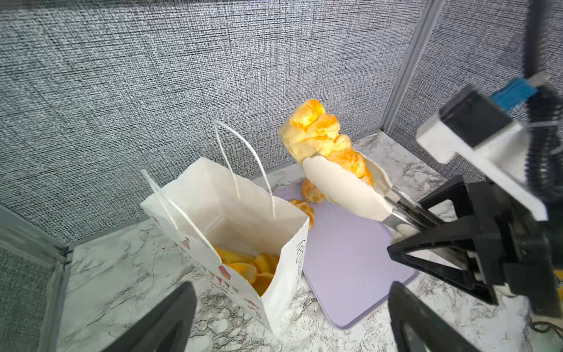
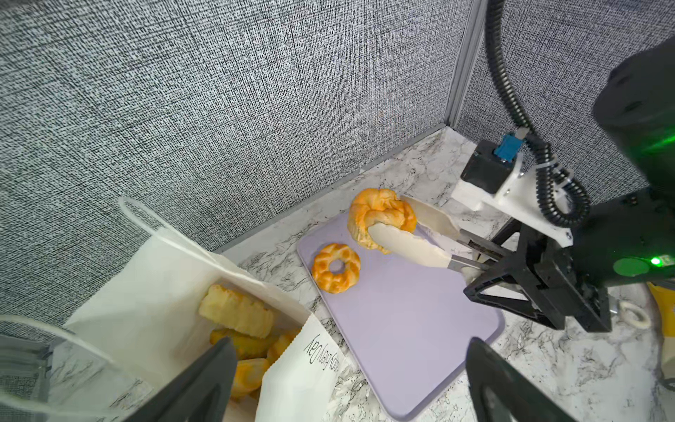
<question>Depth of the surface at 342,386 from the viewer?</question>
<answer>0.397 m</answer>
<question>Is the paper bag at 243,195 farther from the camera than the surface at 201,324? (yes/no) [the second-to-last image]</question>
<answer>no</answer>
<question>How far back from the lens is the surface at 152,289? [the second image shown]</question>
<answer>0.276 m</answer>
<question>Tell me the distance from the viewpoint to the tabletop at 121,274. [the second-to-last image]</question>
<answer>0.466 m</answer>
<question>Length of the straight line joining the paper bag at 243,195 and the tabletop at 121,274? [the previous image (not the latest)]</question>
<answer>0.387 m</answer>
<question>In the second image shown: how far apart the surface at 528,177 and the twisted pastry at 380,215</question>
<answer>0.136 m</answer>
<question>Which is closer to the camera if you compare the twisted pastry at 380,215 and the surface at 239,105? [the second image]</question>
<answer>the twisted pastry at 380,215</answer>
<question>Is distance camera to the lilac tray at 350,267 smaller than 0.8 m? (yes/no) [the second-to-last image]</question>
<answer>yes</answer>
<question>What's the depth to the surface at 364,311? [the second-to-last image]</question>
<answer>0.428 m</answer>
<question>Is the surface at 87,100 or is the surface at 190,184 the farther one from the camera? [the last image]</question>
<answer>the surface at 190,184</answer>
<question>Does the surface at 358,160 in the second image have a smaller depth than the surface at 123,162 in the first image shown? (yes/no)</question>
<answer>no</answer>
